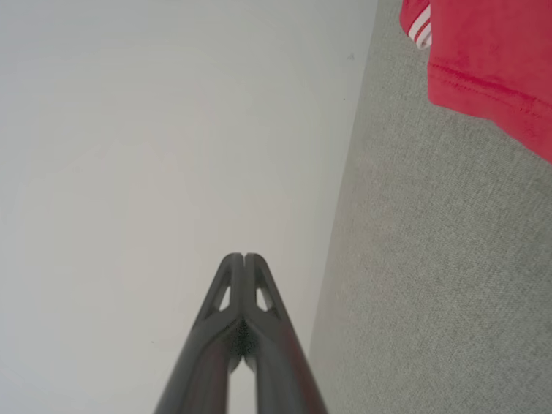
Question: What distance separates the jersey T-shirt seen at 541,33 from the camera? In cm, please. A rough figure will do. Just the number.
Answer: 13

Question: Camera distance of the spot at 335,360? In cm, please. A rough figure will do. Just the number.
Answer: 43

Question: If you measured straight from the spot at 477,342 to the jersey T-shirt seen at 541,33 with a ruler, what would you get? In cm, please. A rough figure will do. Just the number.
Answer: 15

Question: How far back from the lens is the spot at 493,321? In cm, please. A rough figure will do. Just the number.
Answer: 19

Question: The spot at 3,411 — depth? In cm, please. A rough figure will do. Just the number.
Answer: 78

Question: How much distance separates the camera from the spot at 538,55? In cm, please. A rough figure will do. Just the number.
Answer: 14

